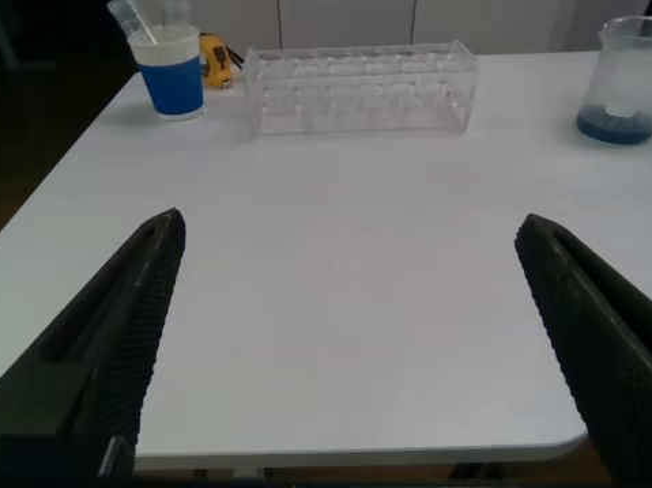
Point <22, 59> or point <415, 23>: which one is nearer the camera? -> point <415, 23>
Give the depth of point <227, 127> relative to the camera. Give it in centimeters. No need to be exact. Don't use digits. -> fifty centimetres
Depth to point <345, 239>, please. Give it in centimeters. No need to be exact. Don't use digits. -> thirty-five centimetres
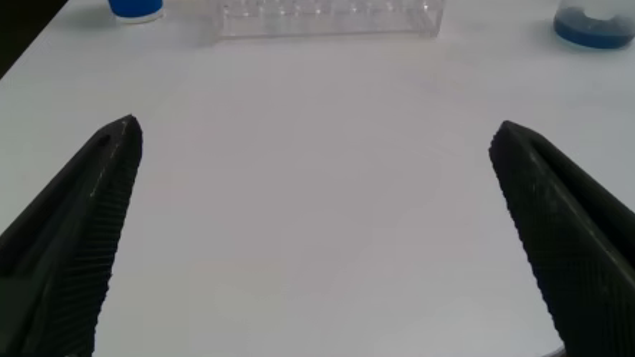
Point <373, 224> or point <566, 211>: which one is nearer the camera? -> point <566, 211>
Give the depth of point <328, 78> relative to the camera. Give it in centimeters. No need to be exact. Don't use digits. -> forty-two centimetres
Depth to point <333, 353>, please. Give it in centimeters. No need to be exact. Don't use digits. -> twenty-four centimetres
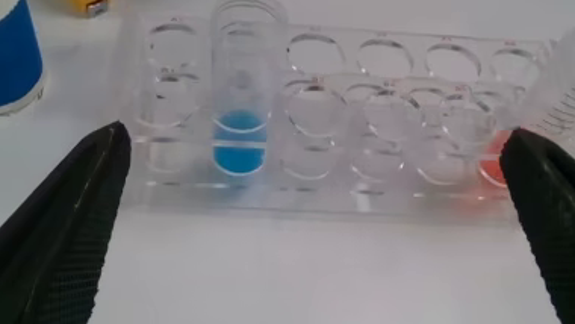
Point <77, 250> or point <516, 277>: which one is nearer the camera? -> point <77, 250>
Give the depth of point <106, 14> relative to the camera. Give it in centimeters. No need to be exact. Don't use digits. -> thirty-five centimetres
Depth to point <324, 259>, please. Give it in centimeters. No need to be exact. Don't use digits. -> twenty-seven centimetres
